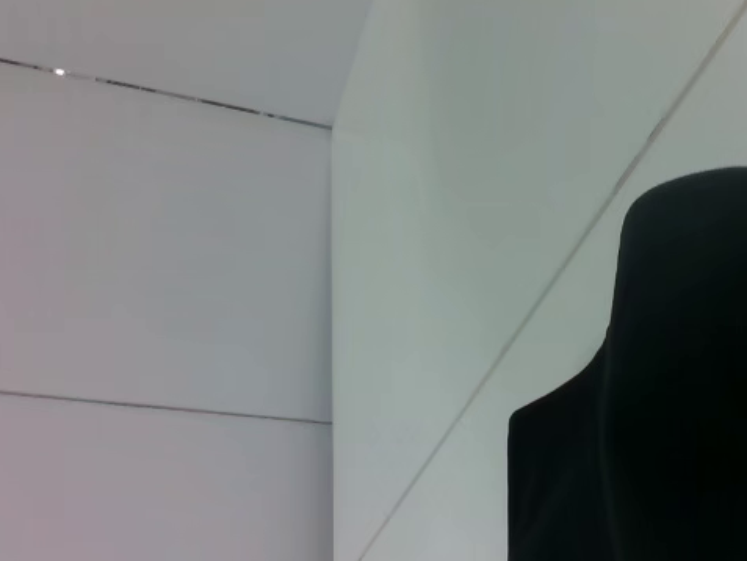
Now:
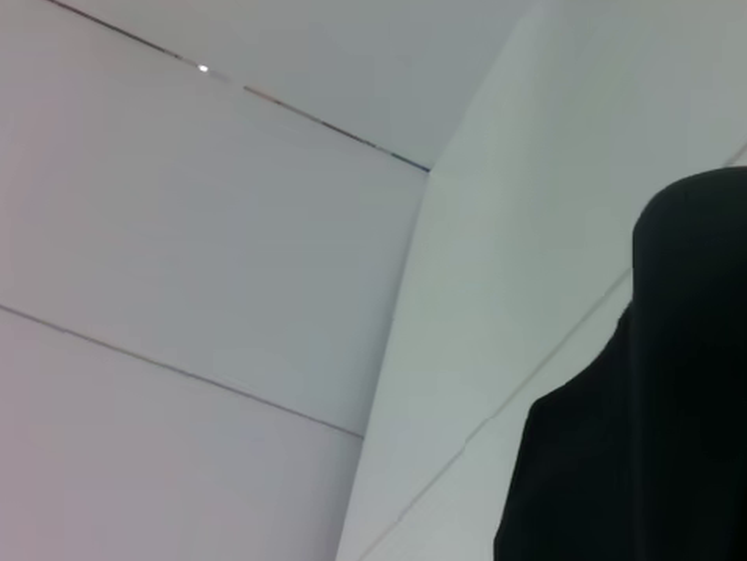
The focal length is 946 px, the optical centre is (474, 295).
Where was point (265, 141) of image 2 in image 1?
[149, 137]
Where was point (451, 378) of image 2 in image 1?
[410, 362]
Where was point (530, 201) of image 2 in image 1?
[448, 161]
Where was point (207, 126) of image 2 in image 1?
[82, 135]
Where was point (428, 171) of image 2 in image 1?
[329, 129]
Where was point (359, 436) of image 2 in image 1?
[326, 423]
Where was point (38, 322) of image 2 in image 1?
out of view
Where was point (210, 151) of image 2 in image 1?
[92, 162]
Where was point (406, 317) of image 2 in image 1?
[344, 292]
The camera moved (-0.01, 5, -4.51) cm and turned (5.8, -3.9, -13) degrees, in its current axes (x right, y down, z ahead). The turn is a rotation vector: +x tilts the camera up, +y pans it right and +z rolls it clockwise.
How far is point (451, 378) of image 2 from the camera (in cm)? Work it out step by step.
In image 1: (410, 362)
Lens distortion: small
Corrected for the turn = (410, 362) rotated by (-5.8, 3.9, 13) degrees = (449, 449)
Parallax in y = 449 − 378 = 71 px
Pixels from centre = 449 − 295 = 154 px
Depth = (focal length × move down − pixels from centre × move ahead) / parallax = (946 × 5 − 154 × (-4.51)) / 71 = (4730 − (-694.54)) / 71 = 5424.54 / 71 = 76.4 cm
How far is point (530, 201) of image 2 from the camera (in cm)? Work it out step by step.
In image 1: (448, 161)
Lens distortion: small
Corrected for the turn = (448, 161) rotated by (-5.8, 3.9, 13) degrees = (532, 262)
Parallax in y = 262 − 201 = 61 px
Pixels from centre = 262 − 295 = -33 px
Depth = (focal length × move down − pixels from centre × move ahead) / parallax = (946 × 5 − (-33) × (-4.51)) / 61 = (4730 − 148.83) / 61 = 4581.17 / 61 = 75.1 cm
